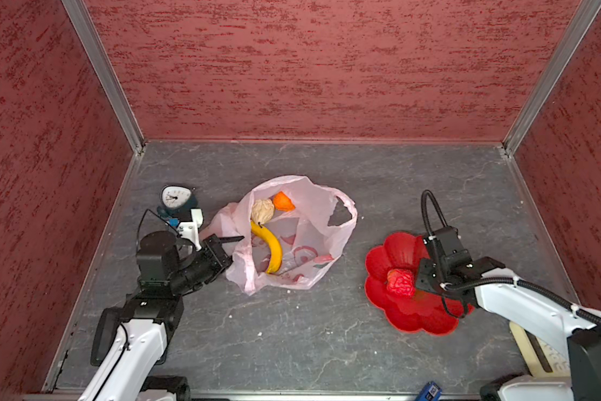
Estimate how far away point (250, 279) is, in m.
0.65
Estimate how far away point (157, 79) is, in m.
1.10
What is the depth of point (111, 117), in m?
1.14
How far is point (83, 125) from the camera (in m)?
0.98
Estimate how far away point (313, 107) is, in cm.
116.3
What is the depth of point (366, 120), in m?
1.21
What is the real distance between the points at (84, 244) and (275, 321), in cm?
53.2
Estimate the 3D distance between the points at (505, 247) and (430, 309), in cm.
28.8
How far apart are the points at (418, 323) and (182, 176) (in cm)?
75.1
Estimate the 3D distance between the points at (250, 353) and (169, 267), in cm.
31.6
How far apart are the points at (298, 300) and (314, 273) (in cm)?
10.6
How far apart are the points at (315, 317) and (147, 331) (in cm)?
42.7
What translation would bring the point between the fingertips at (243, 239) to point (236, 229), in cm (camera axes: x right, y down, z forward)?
-1.8, -1.9, 0.9
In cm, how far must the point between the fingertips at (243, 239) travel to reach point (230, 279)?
9.5
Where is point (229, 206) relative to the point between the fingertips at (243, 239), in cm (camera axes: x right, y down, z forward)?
-5.0, -6.2, 9.9
